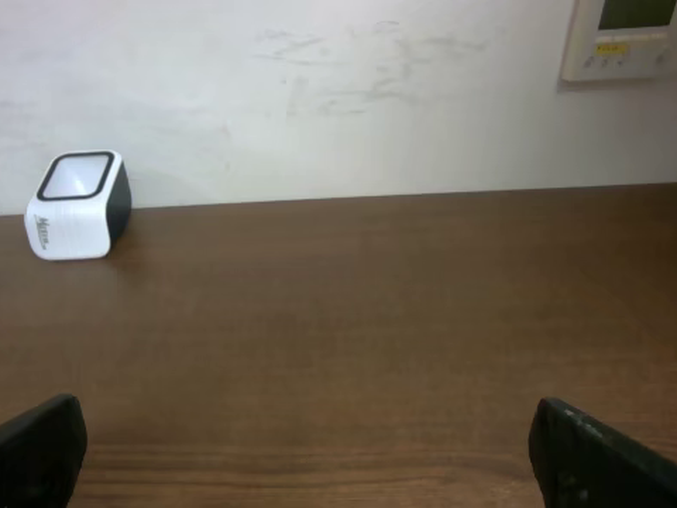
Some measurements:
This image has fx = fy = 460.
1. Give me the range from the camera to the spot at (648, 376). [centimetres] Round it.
35 centimetres
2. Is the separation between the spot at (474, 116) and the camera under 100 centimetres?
yes
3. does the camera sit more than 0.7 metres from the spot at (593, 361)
no
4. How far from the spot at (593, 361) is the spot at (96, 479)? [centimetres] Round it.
35 centimetres
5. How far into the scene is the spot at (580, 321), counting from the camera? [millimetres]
403 millimetres
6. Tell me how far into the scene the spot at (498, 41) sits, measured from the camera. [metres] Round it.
0.57 metres
